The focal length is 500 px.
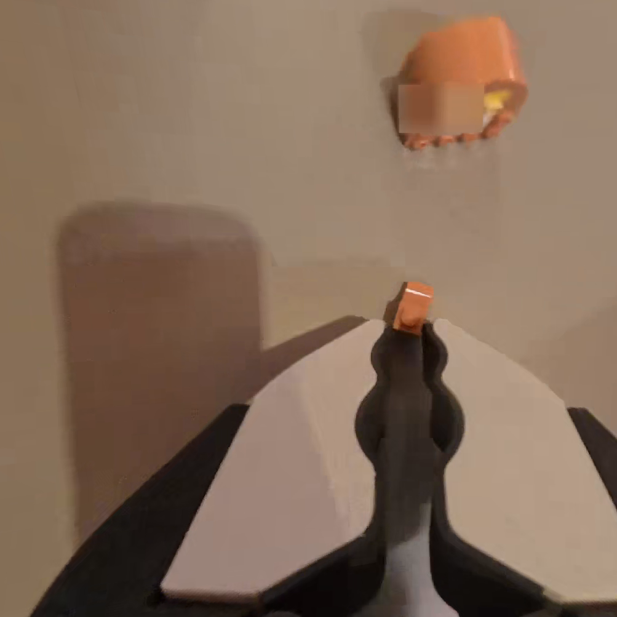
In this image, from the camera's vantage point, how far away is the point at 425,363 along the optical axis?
0.121 m

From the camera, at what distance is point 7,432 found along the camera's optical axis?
138 mm

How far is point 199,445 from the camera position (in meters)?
0.089

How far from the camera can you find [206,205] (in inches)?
5.83

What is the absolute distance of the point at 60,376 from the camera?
5.51 inches

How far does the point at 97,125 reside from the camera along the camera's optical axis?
0.149m

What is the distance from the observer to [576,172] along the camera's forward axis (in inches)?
6.15

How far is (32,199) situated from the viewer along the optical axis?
0.146 metres

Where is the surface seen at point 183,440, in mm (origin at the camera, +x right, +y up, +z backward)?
(-31, -37, -139)

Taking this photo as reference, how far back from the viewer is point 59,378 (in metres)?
0.140
